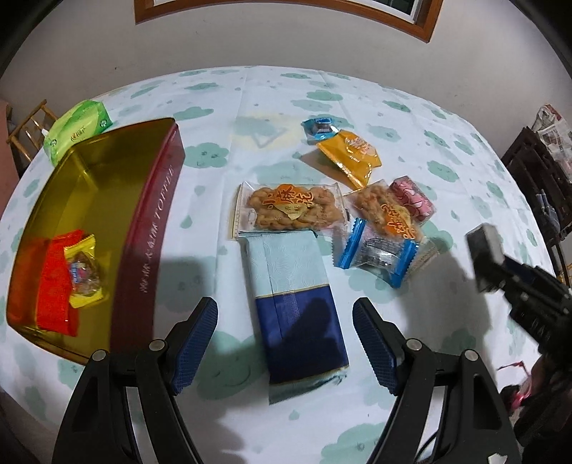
[INFO] distance camera to the pink packet located at x=411, y=198: 183 mm
[INFO] depth at the small blue sweet located at x=320, y=129: 244 mm
[INFO] point x=452, y=315 → point x=470, y=183 length: 263 mm
[INFO] Distance (the orange packet located at x=350, y=154, point x=349, y=270): 123 mm
[INFO] the small blue sweet located at x=320, y=129 → the rectangular tin located at x=150, y=228 length: 218 mm
[INFO] the table located at x=411, y=107 camera depth: 390 mm
